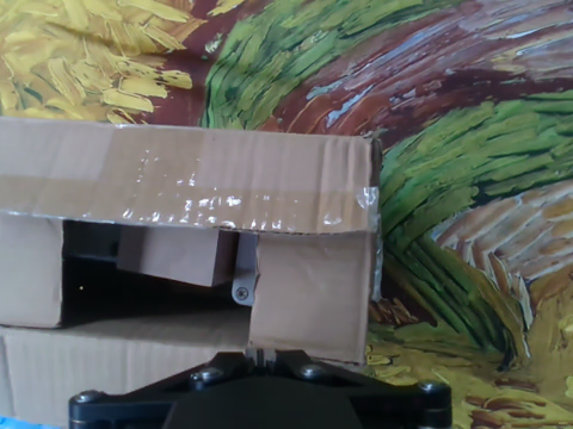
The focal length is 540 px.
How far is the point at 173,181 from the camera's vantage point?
0.247m

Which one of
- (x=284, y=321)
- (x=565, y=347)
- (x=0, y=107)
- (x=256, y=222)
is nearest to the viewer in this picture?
(x=256, y=222)

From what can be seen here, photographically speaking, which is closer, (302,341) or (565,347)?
(302,341)

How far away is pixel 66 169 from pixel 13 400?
12.4 centimetres

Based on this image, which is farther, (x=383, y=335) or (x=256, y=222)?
(x=383, y=335)

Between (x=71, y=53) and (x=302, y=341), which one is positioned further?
(x=71, y=53)

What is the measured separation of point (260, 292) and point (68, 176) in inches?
4.19

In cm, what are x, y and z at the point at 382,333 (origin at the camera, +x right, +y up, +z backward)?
(6.8, -8.4, -38.5)

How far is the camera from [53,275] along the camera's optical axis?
0.269 m

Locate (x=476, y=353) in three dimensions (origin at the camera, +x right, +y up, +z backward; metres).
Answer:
(0.132, -0.096, -0.380)

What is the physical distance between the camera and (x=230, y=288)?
355 millimetres

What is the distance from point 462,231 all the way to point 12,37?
1.210 feet

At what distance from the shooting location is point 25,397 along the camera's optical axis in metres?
0.274

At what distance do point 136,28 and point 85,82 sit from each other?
57 millimetres

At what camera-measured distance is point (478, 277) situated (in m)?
0.381

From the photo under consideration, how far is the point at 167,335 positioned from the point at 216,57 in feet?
0.718

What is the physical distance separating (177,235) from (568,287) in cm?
26.8

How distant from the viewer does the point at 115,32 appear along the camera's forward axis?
40.6 cm

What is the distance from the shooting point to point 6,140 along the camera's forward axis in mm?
265

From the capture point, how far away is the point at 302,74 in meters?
0.394

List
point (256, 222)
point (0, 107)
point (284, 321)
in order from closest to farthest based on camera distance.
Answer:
point (256, 222)
point (284, 321)
point (0, 107)

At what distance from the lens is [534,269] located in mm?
378

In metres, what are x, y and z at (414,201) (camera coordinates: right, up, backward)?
(0.091, 0.009, -0.386)
